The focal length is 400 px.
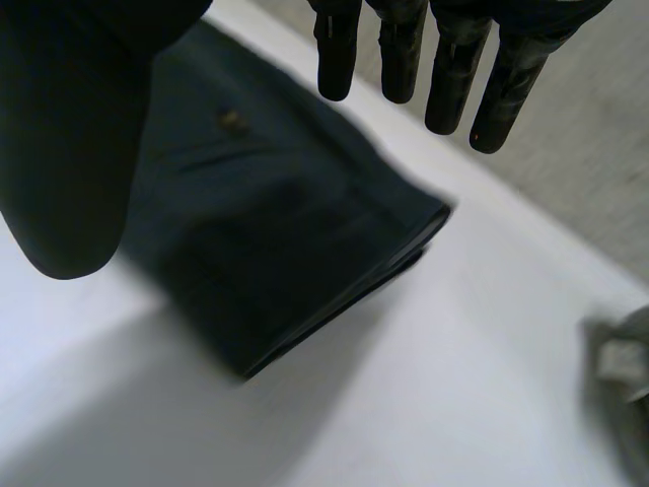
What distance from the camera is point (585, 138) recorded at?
54.6 cm

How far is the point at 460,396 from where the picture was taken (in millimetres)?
222

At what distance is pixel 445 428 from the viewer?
20.0 cm

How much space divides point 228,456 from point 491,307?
0.233 meters

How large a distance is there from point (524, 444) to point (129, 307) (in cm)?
21.6

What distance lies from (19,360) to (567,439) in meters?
0.281

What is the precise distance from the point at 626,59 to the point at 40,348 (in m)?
0.659

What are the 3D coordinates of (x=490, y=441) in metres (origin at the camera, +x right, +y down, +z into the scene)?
(0.089, 0.105, 0.207)

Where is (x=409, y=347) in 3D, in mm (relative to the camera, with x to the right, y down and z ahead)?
(51, 62, 232)

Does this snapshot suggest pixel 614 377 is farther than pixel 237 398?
Yes

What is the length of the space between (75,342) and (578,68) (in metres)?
0.634

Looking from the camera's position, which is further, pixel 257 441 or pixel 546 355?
pixel 546 355

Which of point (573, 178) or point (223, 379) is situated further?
point (573, 178)

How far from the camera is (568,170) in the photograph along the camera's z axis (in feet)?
1.865

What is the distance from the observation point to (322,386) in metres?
0.185

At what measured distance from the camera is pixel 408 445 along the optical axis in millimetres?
183

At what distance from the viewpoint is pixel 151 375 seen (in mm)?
153

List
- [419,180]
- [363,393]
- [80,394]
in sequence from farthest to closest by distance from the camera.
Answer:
[419,180] > [363,393] > [80,394]

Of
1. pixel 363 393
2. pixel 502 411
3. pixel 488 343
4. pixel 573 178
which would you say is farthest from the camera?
pixel 573 178

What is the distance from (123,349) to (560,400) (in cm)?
26.6

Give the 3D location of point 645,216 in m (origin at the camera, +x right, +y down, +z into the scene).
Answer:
(0.443, -0.032, 0.540)

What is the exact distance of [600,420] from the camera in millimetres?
265

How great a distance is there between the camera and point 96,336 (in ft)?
0.506
